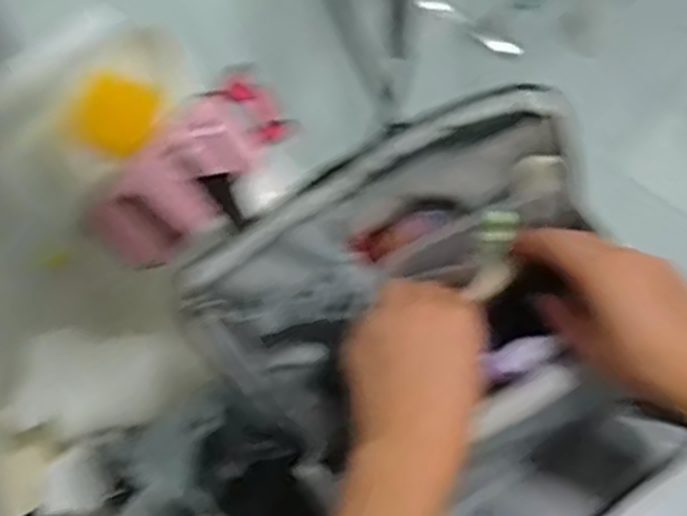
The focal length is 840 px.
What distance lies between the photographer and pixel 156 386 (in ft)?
2.15

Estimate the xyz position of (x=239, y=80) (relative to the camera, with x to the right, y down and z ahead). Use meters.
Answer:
(-0.081, -0.138, 0.663)

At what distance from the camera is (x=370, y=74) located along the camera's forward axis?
98.3 cm

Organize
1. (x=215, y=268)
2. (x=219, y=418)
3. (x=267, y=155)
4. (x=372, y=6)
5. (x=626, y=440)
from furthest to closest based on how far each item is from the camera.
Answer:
(x=372, y=6) > (x=267, y=155) > (x=219, y=418) > (x=626, y=440) > (x=215, y=268)

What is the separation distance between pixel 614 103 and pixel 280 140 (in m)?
1.28

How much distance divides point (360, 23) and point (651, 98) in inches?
42.17

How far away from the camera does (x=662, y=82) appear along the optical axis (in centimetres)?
178.7

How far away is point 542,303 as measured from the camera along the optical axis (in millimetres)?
486

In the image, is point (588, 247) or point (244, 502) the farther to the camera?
point (244, 502)

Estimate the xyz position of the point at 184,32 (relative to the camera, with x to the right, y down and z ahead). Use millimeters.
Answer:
(-177, -251, 957)

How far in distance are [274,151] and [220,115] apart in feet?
0.18

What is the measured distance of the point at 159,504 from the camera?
0.62 metres

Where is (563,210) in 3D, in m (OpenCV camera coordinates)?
(0.133, -0.029, 0.502)

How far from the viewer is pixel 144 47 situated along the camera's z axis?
64.0cm

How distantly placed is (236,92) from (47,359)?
0.814 feet

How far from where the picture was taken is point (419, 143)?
1.431ft

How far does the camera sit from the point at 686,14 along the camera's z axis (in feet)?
5.80

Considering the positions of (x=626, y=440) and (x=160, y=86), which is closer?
(x=626, y=440)

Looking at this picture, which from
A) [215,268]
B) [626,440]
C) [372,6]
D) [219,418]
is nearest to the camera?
[215,268]

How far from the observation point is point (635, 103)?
1.78 m

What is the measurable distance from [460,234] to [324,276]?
0.274ft

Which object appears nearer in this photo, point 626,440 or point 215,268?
point 215,268

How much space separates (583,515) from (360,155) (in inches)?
10.82
